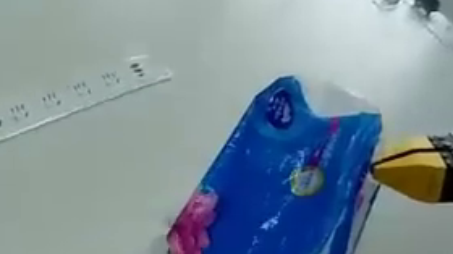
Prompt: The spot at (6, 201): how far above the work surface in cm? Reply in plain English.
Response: Its height is 0.0 centimeters.

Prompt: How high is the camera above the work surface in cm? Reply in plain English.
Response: The camera is at 30.0 centimeters.

